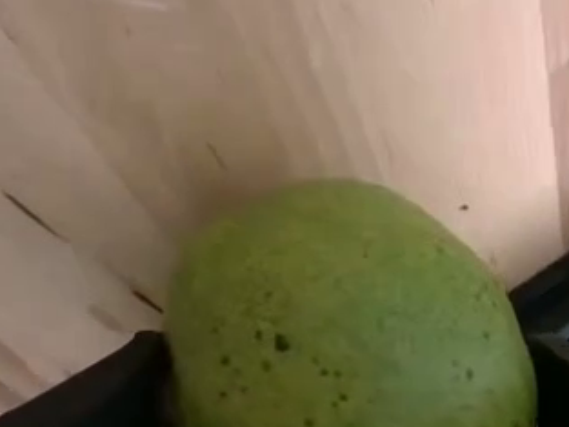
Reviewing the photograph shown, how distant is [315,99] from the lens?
0.111 meters

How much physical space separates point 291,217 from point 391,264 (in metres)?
0.018

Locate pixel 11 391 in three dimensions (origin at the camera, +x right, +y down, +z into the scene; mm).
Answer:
(-57, 37, 122)

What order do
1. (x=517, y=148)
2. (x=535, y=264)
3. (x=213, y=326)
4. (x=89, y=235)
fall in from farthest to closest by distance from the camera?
(x=535, y=264) > (x=517, y=148) > (x=89, y=235) > (x=213, y=326)

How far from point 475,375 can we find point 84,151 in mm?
71

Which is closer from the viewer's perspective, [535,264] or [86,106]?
[86,106]

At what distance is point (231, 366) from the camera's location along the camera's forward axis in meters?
0.084

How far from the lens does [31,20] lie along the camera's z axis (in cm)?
8.6

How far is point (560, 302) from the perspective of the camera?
6.64 inches

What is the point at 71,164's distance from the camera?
0.100 m

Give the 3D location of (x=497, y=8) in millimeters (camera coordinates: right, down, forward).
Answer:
(42, -40, 117)

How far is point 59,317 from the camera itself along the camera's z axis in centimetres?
11.5

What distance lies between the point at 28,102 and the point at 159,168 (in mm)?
24

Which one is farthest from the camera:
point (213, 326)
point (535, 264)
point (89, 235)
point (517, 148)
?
point (535, 264)

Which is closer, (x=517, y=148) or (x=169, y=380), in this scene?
(x=169, y=380)

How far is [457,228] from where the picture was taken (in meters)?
0.147

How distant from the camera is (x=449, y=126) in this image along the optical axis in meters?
0.128

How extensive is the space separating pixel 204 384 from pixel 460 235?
0.088 m

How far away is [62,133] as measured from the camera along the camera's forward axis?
9.6 cm

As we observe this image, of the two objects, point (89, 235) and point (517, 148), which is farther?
point (517, 148)

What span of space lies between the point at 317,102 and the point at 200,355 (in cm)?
5.2

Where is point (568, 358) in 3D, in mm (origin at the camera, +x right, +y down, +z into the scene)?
(45, 23, 91)
